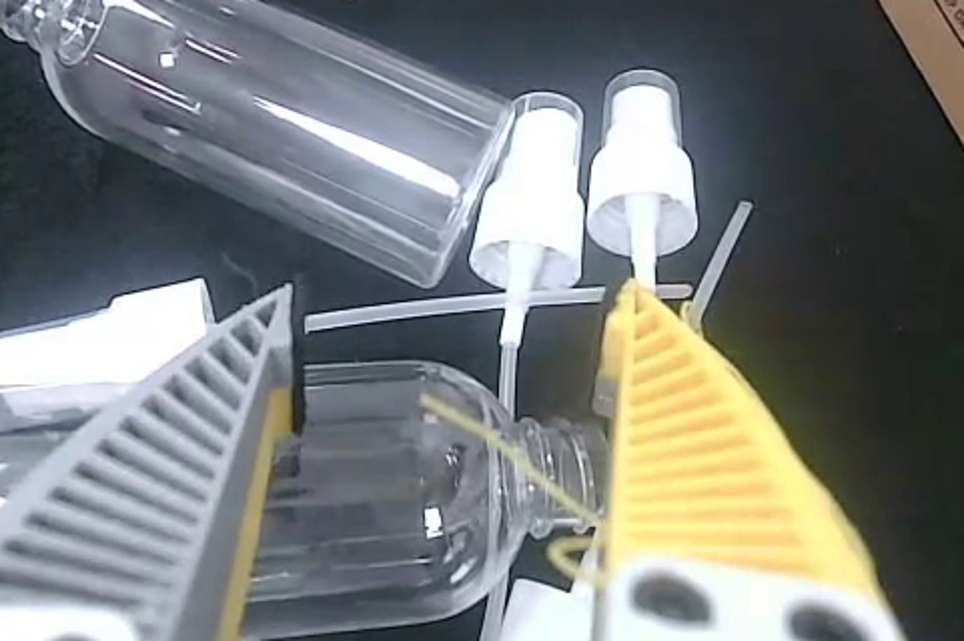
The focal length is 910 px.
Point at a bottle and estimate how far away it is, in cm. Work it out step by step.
Position in the image: (301, 119)
Edge pixels: (194, 178), (270, 4)
Size in pixels = sqrt((270 - 194)^2 + (178 - 4)^2) = 190 px
Actual size: about 4.2 cm
Distance = focal length * actual size / size in pixels = 910 * 4.2 / 190 = 20.1 cm
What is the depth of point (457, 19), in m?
0.255
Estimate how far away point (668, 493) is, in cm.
9.3
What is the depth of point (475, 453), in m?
0.164
